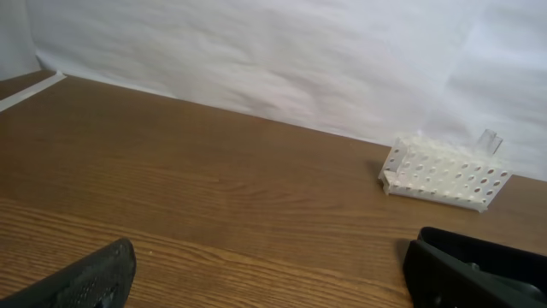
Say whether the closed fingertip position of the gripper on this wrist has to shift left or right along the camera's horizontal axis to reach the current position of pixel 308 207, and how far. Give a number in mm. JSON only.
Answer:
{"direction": "right", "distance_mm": 58}

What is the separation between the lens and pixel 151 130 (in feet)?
1.632

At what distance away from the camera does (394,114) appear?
1.973 feet

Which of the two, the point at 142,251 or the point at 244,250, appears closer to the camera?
the point at 142,251

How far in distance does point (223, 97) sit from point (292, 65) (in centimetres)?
17.1

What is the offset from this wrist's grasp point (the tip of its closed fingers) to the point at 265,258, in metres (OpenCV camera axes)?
(-0.003, 0.079, 0.209)

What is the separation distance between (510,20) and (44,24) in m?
0.935

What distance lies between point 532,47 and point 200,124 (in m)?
0.644

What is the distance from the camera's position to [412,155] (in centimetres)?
43.1

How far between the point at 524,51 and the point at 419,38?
195mm

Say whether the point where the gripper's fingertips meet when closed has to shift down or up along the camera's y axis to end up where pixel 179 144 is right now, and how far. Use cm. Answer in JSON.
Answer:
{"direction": "up", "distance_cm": 5.4}

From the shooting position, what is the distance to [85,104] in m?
0.533

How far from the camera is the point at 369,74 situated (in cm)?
56.7

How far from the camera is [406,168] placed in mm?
444

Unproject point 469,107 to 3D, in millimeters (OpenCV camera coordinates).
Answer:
(425, -99, 577)

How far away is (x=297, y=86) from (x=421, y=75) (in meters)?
0.251

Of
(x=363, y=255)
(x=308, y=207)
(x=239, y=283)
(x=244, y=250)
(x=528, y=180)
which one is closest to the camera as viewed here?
(x=239, y=283)

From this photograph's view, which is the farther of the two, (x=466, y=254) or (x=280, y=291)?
(x=466, y=254)

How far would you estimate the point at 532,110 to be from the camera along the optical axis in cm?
56.5

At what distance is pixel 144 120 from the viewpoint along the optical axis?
0.524 m

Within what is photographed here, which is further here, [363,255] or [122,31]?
[122,31]

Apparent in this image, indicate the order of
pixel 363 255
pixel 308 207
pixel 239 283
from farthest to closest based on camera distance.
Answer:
pixel 308 207, pixel 363 255, pixel 239 283

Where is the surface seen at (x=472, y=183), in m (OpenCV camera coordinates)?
(0.333, 0.047, 0.446)

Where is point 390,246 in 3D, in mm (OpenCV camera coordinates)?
(159, 120, 358)

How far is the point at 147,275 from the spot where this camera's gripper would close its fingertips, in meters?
0.217

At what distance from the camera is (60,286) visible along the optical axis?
6.6cm

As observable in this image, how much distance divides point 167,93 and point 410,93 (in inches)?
21.12
